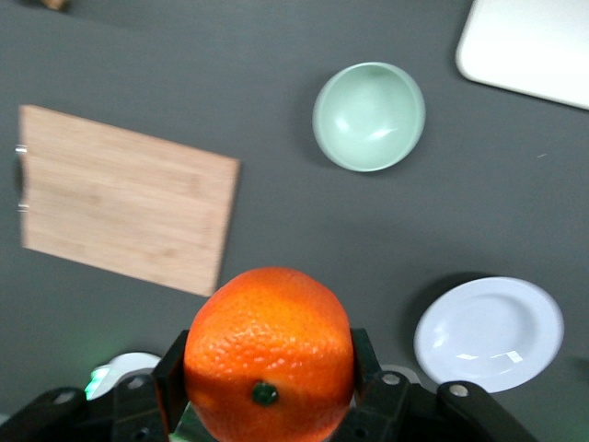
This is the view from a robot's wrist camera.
Query: From the camera's point of view, which is nearer: the spot at [170, 126] or the spot at [391, 75]?
a: the spot at [391, 75]
b: the spot at [170, 126]
Result: a
Query: From the camera's point of view, which is nearer: the spot at [175, 310] or the spot at [285, 45]?
a: the spot at [175, 310]
b: the spot at [285, 45]
Result: b
Query: From the camera's point of view, which is nearer: the spot at [170, 257] or the spot at [307, 390]?
a: the spot at [170, 257]
b: the spot at [307, 390]
Result: b
Query: What is the distance between the camera and the spot at [51, 104]?
a: 33 inches
b: 21 inches
c: 13 inches
Result: b
